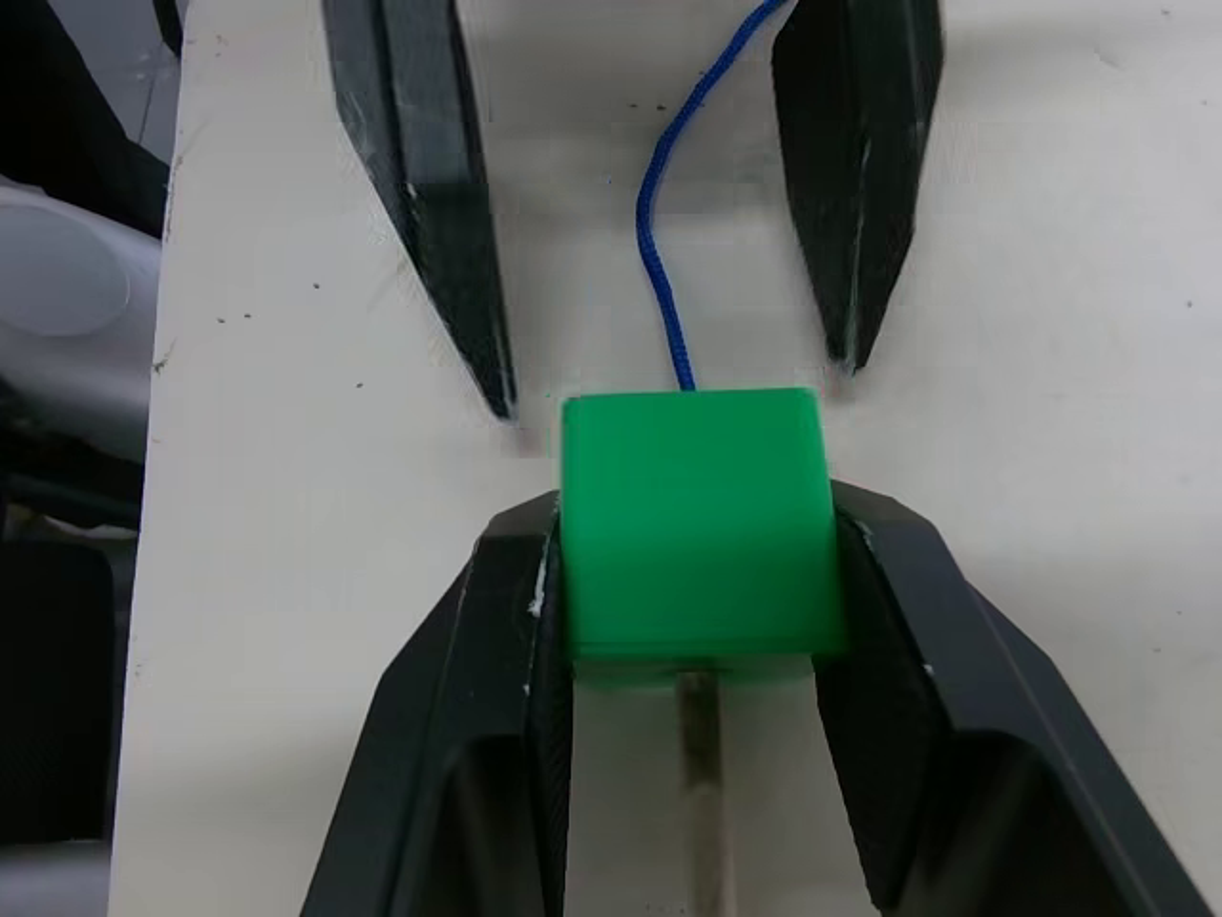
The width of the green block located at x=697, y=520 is 3 cm.
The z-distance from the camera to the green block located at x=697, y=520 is 8 cm.
